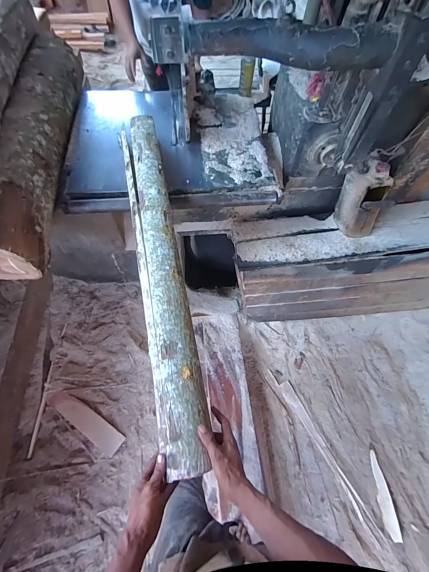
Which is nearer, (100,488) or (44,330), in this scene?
(100,488)

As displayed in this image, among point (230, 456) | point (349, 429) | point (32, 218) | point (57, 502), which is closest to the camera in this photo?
point (230, 456)

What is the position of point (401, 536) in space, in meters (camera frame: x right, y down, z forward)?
(0.820, 1.097, 1.167)

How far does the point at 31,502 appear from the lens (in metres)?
1.10

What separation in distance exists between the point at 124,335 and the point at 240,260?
790mm

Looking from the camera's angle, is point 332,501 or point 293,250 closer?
point 293,250

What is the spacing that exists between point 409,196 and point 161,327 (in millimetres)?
1251

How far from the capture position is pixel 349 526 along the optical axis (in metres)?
1.20

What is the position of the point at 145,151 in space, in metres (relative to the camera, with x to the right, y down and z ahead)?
(-0.235, -0.458, 0.904)

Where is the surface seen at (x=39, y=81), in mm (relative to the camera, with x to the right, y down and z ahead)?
(-661, -774, 1007)

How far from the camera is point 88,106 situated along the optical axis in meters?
1.18

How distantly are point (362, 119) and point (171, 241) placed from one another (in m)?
0.64

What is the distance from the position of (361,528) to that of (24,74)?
2.34m

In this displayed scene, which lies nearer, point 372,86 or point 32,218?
point 372,86

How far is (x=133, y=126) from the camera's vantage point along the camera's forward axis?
96.0cm

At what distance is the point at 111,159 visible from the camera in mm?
1031

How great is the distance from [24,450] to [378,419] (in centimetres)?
173.0

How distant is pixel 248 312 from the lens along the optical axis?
4.988 ft

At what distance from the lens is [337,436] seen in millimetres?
1414

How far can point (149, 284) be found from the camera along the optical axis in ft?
2.26

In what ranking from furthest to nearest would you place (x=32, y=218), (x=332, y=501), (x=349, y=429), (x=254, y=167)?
(x=349, y=429) > (x=332, y=501) > (x=254, y=167) > (x=32, y=218)

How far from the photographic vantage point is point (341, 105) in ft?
2.88

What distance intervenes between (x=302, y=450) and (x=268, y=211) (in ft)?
4.01
